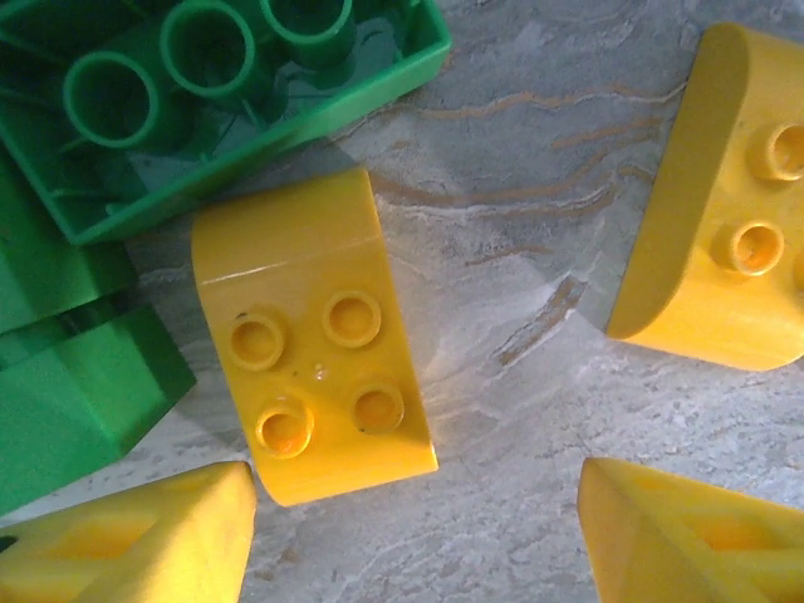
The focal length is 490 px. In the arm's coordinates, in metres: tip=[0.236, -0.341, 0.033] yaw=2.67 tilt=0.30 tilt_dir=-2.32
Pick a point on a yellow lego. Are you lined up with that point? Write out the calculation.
Yellow lego: pixel (314, 333)
Spot straight below the gripper: (414, 487)
Error right in the image ≈ -0.017 m
Error up in the image ≈ 0.032 m
Image right, in the arm's axes = (cos(yaw), sin(yaw)) = (cos(2.67), sin(2.67)) = (-0.891, 0.454)
Image up, in the arm's axes = (-sin(yaw), cos(yaw)) = (-0.454, -0.891)
Move = error right × image right + error up × image up = -0.017 × (-0.891, 0.454) + 0.032 × (-0.454, -0.891) = (0.001, -0.036) m
New position = tip + move = (0.236, -0.341) + (0.001, -0.036) = (0.237, -0.377) m
Distance to move = √(0.001² + (-0.036)²) = 0.036 m
Lined up (within 0.02 m)? 0.036 ≥ 0.02, so no
